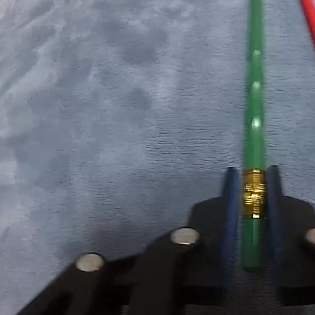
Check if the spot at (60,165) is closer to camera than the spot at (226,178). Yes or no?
No

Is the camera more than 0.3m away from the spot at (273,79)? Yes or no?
No

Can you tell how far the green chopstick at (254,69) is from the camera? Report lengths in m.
0.137

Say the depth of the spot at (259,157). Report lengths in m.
0.124

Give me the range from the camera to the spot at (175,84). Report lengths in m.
0.145

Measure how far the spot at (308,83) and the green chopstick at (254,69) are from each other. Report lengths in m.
0.027

